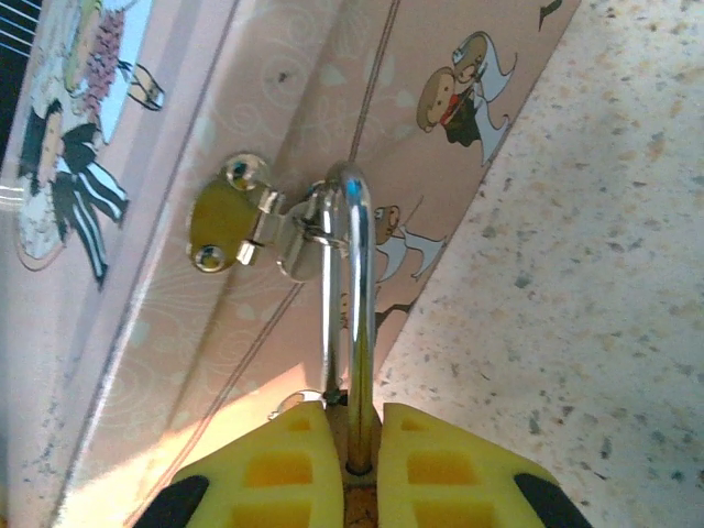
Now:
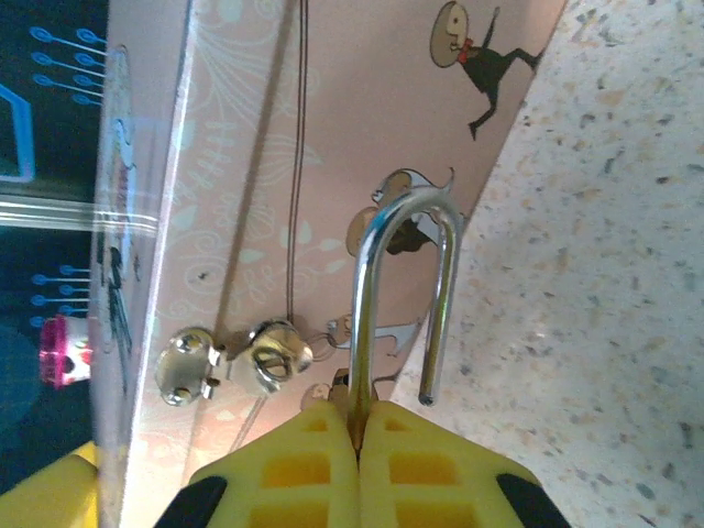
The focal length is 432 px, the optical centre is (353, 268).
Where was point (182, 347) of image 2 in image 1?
[232, 178]
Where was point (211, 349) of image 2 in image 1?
[266, 191]
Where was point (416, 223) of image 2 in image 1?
[475, 111]
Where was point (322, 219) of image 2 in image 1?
[407, 60]
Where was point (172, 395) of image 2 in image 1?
[201, 254]
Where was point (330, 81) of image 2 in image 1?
out of view
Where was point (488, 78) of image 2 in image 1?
out of view
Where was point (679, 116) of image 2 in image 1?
out of view
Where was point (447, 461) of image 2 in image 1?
on the gripper
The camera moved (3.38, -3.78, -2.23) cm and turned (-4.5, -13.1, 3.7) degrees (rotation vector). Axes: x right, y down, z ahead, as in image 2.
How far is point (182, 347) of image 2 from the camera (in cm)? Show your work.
In image 1: (232, 178)
Lens distortion: small
Without the rotation = (232, 178) rotated by (4.5, 13.1, -3.7) degrees = (326, 151)
Disparity in y = 151 - 347 = -196 px
Pixels from centre = 151 - 268 = -117 px
Depth = (focal length · move down - pixels from centre · move ahead) / disparity = (432 · (-3.78) - (-117) · (-2.23)) / (-196) = (-1632.96 - 260.91) / (-196) = -1893.87 / (-196) = 9.7 cm
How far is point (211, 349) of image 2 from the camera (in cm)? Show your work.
In image 1: (266, 191)
Lens distortion: small
Without the rotation = (266, 191) rotated by (4.5, 13.1, -3.7) degrees = (359, 160)
Disparity in y = 160 - 349 = -189 px
Pixels from centre = 160 - 268 = -108 px
Depth = (focal length · move down - pixels from centre · move ahead) / disparity = (432 · (-3.78) - (-108) · (-2.23)) / (-189) = (-1632.96 - 240.84) / (-189) = -1873.8 / (-189) = 9.9 cm
